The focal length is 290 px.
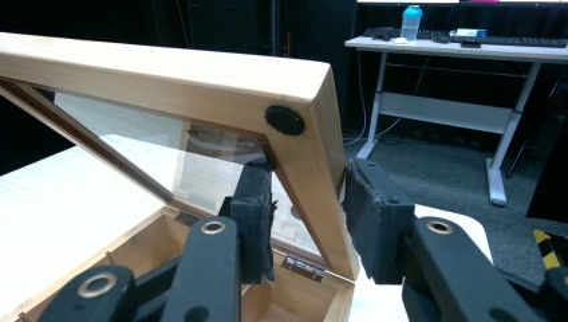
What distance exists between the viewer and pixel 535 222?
52.33 inches

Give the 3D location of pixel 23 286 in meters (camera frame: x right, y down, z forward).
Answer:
(-0.294, 0.142, 0.328)

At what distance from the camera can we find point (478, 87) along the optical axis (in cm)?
155.8

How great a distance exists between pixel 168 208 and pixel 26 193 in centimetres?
33.4

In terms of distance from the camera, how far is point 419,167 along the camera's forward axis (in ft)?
5.76

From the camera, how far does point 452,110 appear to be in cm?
164.8

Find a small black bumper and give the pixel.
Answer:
[284,120]

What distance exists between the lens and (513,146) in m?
1.74

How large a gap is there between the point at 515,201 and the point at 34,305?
1842mm

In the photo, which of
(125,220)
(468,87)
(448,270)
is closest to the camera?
(448,270)

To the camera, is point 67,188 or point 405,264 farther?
point 67,188

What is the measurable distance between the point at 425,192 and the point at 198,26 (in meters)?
1.51

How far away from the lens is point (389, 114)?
1.83 m

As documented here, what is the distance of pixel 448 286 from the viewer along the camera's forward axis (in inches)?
2.06

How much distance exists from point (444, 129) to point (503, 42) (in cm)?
80.0

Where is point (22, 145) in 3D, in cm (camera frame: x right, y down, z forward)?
(-102.7, -5.9, 113.6)

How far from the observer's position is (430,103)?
5.531ft

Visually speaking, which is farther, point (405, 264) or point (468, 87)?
point (468, 87)
